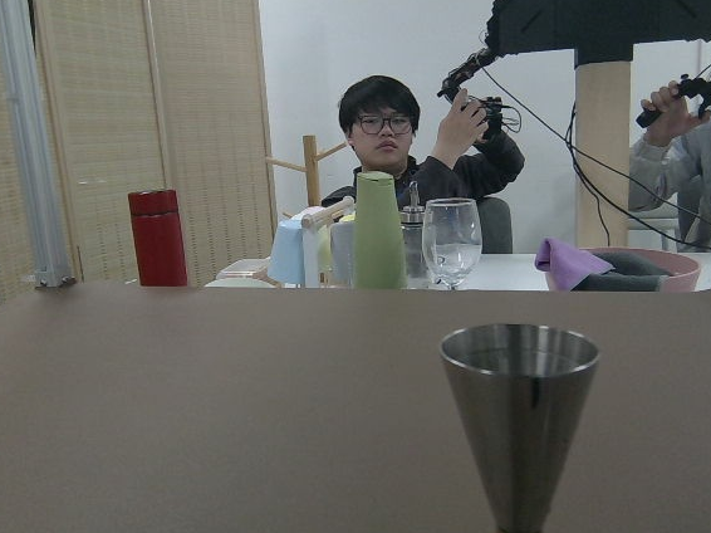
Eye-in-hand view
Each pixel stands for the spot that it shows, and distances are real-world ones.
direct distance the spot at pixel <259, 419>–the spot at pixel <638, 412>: 24.4 centimeters
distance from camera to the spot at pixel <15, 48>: 70.2 centimeters
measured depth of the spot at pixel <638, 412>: 36.4 centimeters
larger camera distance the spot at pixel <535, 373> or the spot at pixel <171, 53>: The spot at pixel <171, 53>
